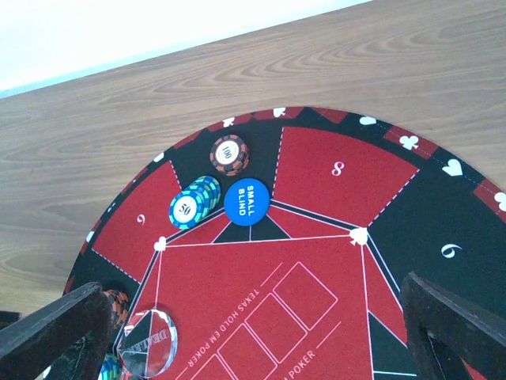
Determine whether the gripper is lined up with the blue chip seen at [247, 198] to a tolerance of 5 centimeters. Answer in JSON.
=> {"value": false}
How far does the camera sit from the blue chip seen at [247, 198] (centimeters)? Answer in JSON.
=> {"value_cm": 30.7}
